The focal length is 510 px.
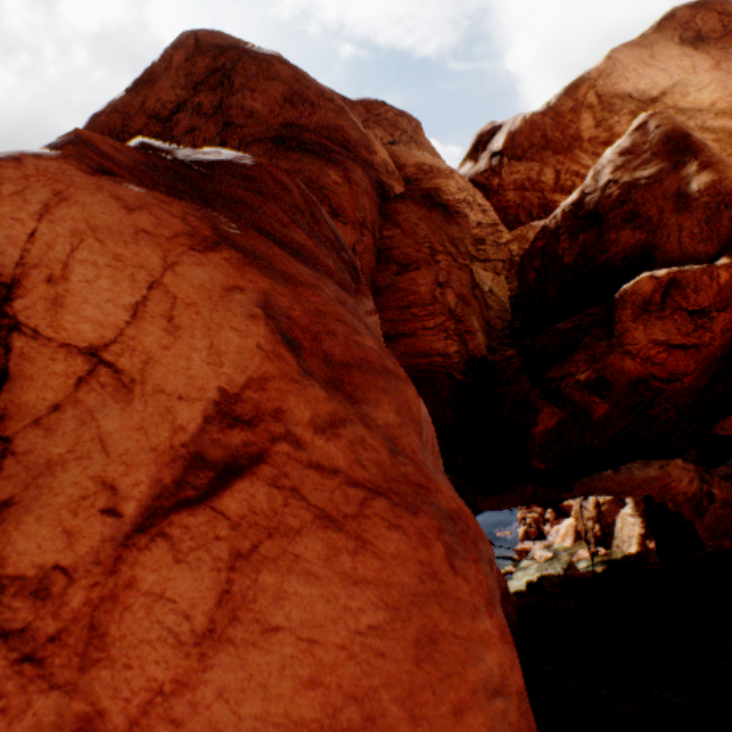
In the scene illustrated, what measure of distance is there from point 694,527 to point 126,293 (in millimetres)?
21263

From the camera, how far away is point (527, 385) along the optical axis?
2045 centimetres

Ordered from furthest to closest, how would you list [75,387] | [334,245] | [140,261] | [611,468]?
[611,468] → [334,245] → [140,261] → [75,387]

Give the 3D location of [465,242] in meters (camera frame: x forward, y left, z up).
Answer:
(26.84, -5.07, 6.53)

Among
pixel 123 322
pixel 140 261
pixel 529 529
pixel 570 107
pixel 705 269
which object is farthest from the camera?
pixel 529 529

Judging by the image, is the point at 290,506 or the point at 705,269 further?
the point at 705,269

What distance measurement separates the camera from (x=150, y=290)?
774cm

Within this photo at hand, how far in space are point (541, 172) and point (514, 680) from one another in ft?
110

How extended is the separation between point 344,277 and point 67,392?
326 inches

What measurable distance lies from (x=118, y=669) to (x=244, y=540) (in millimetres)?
1848

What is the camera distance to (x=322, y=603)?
657cm

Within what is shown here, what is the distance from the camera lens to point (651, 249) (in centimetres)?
1931

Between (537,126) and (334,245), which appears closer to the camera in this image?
(334,245)

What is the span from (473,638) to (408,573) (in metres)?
1.46

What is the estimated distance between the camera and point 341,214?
21.1m

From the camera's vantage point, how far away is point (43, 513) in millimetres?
5619

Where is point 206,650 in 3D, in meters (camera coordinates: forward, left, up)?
(5.56, 1.75, -3.04)

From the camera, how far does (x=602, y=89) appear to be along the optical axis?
31408 millimetres

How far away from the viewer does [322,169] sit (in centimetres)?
2132

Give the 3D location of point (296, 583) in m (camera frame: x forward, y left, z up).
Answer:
(6.53, 0.90, -2.70)

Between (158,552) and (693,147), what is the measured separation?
21.6 m

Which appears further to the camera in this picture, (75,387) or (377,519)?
(377,519)

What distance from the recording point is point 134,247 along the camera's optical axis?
26.2 ft
